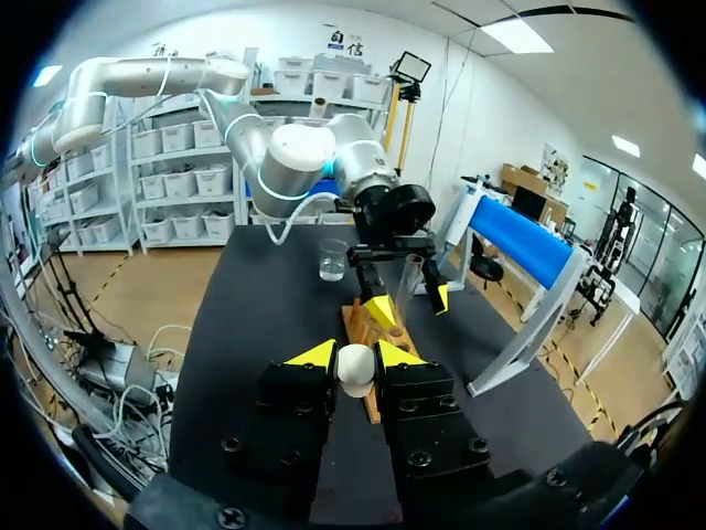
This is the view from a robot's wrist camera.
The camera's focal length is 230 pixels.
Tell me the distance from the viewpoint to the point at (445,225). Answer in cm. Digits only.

47.0

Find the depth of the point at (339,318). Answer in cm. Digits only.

44.8

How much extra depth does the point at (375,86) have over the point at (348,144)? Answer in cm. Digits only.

116.2

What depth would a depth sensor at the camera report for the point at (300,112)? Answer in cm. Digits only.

182.5

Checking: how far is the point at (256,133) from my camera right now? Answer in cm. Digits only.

38.5

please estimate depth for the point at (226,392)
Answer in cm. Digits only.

26.6

